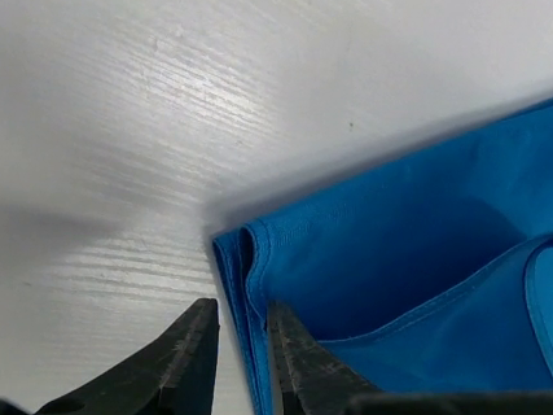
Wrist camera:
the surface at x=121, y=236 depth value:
16.8 centimetres
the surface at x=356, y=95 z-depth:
20.3 centimetres
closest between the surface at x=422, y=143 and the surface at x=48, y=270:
the surface at x=48, y=270
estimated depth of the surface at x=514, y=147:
24.6 centimetres
